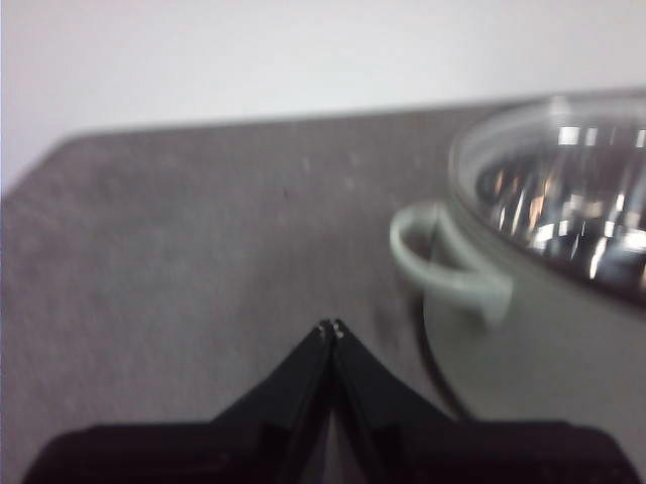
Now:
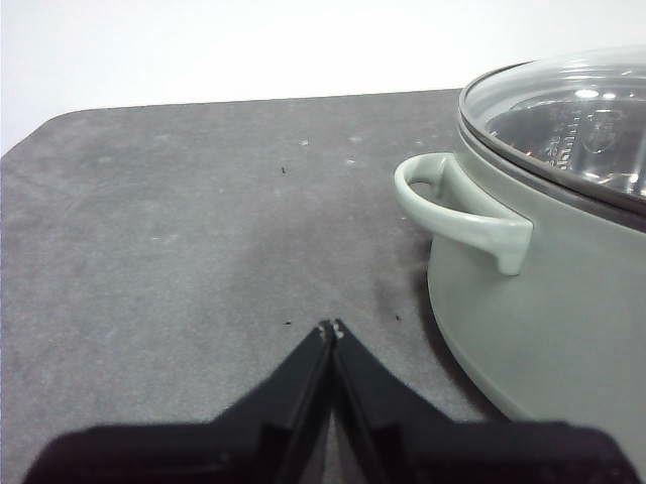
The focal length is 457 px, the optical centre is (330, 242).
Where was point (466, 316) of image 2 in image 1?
[454, 354]
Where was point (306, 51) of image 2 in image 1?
[307, 72]
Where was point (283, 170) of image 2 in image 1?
[285, 194]
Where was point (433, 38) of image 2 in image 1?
[431, 59]
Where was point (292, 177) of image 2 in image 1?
[294, 201]
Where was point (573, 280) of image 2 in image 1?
[545, 336]
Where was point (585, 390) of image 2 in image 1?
hidden
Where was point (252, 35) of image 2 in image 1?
[255, 57]
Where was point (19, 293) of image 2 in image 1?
[38, 322]
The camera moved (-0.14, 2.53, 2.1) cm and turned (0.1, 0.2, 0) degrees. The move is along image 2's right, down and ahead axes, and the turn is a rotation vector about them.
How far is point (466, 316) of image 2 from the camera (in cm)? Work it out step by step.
Match in image 1: (454, 354)
Lens distortion: small
Corrected for the turn = (454, 354) rotated by (-0.1, -0.2, 0) degrees = (452, 355)
Disparity in y = 355 − 316 = 39 px
Pixels from centre = 355 − 242 = 113 px
Depth = (focal length × move down − pixels from centre × move ahead) / disparity = (457 × 2.53 − 113 × 2.1) / 39 = (1156.21 − 237.3) / 39 = 918.91 / 39 = 23.6 cm
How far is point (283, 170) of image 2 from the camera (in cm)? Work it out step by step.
Match in image 1: (285, 194)
Lens distortion: small
Corrected for the turn = (285, 194) rotated by (-0.1, -0.2, 0) degrees = (283, 195)
Disparity in y = 195 − 170 = 25 px
Pixels from centre = 195 − 242 = -47 px
Depth = (focal length × move down − pixels from centre × move ahead) / disparity = (457 × 2.53 − (-47) × 2.1) / 25 = (1156.21 − (-98.7)) / 25 = 1254.91 / 25 = 50.2 cm
